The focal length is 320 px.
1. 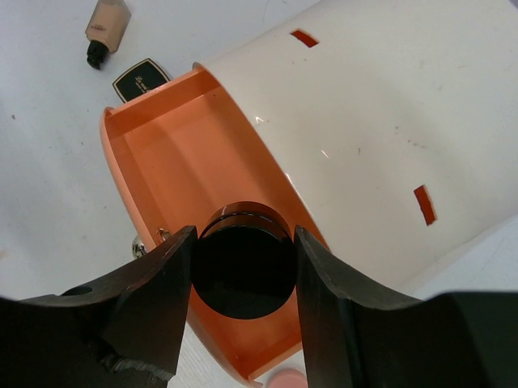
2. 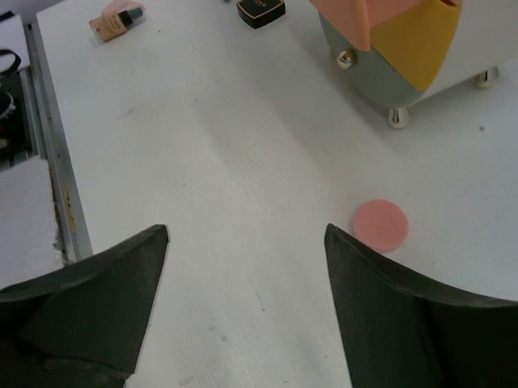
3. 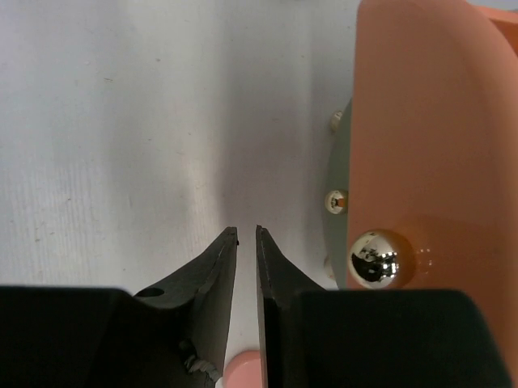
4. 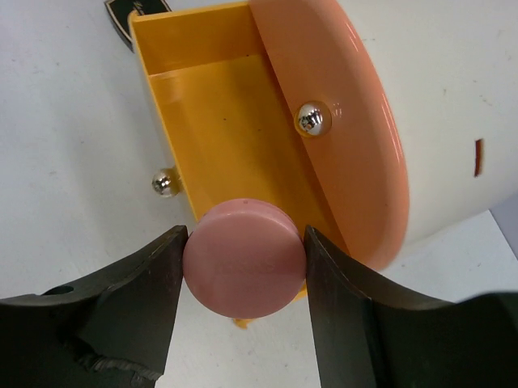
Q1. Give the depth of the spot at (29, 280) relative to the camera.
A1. Looks like 0.322 m.

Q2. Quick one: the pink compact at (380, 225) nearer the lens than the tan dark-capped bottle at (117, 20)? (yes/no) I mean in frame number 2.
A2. Yes.

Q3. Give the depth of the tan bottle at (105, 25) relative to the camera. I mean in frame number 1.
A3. 0.419 m or so.

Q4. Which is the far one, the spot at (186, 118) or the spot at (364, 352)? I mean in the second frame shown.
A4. The spot at (186, 118) sits farther back.

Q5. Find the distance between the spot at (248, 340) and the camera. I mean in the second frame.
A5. Its depth is about 0.310 m.

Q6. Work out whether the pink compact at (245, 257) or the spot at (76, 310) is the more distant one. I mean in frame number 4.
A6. The pink compact at (245, 257).

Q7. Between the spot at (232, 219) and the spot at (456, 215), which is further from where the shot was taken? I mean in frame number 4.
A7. The spot at (456, 215), by depth.

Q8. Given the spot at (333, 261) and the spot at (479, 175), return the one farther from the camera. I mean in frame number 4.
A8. The more distant is the spot at (479, 175).

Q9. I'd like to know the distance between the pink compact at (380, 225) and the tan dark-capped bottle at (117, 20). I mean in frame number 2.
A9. The distance is about 0.560 m.

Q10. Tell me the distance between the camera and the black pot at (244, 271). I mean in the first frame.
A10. Around 0.131 m.

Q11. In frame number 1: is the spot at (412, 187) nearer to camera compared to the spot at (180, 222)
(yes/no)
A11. Yes.

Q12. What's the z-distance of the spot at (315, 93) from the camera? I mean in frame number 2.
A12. Somewhere near 0.439 m.

